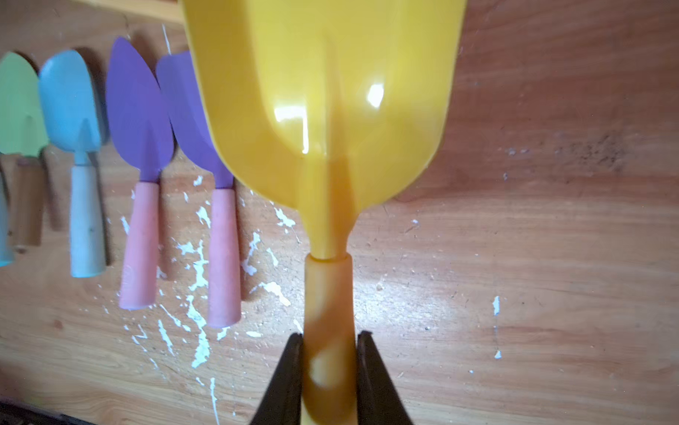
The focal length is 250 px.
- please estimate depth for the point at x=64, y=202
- 26.5 centimeters
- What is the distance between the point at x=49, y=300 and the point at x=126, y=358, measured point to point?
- 12.8 centimeters
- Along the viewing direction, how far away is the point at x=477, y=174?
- 16.8 centimeters
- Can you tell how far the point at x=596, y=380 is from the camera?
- 16.9 centimeters
